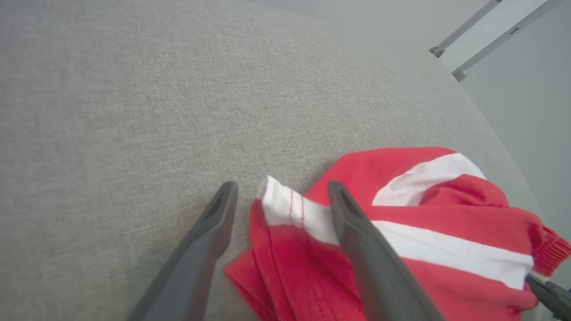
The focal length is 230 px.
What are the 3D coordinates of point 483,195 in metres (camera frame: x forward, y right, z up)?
(0.162, 0.147, -0.026)

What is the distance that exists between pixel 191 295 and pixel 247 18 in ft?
0.740

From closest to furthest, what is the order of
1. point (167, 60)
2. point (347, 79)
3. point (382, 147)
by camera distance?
point (167, 60)
point (382, 147)
point (347, 79)

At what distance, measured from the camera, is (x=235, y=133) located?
141 millimetres

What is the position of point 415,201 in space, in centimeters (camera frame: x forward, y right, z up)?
(16.2, 9.5, -3.0)

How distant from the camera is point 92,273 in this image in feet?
0.261

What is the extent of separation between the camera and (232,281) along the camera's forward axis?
10.0cm

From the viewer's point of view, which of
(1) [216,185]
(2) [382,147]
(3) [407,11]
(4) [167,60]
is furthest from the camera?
(3) [407,11]

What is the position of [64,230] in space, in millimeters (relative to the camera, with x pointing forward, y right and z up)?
(81, -84, -26)

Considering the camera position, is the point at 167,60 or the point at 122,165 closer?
the point at 122,165

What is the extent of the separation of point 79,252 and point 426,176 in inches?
8.19

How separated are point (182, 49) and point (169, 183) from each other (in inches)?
3.96

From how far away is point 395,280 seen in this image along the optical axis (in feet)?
0.196

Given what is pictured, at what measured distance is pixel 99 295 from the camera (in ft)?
0.255

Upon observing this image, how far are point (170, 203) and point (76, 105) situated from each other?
2.54 inches

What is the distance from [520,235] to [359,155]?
12.9 centimetres

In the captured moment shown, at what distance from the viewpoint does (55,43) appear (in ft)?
0.376

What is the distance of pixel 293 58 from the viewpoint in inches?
8.35

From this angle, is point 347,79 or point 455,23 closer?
point 347,79

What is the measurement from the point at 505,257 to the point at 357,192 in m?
0.110

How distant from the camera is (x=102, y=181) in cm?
9.5

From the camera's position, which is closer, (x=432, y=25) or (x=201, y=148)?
(x=201, y=148)

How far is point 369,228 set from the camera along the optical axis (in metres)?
0.078
